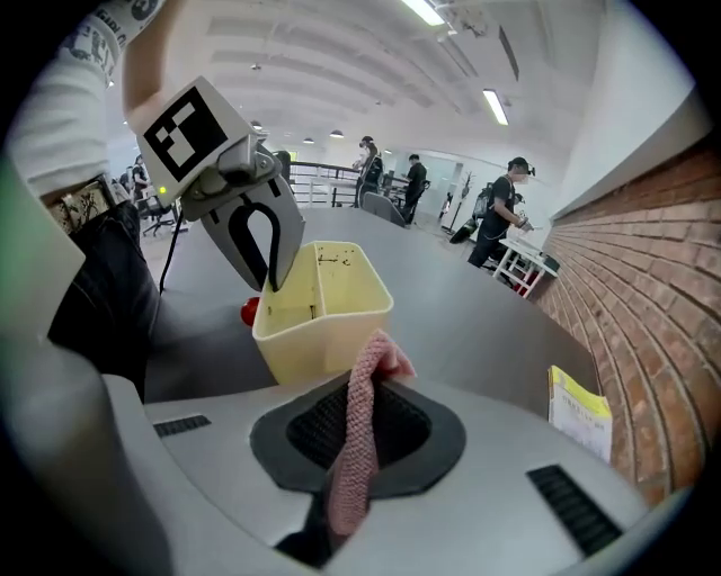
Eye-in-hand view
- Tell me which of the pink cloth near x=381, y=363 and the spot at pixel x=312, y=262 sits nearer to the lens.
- the pink cloth near x=381, y=363
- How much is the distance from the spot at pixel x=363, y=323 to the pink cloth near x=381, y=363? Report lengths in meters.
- about 0.03 m
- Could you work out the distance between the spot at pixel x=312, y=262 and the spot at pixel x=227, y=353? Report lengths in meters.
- about 0.15 m
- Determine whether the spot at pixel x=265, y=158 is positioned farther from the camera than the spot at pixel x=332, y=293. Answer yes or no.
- no
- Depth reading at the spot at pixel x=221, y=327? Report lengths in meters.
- about 0.18 m
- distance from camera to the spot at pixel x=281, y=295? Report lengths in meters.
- about 0.20 m
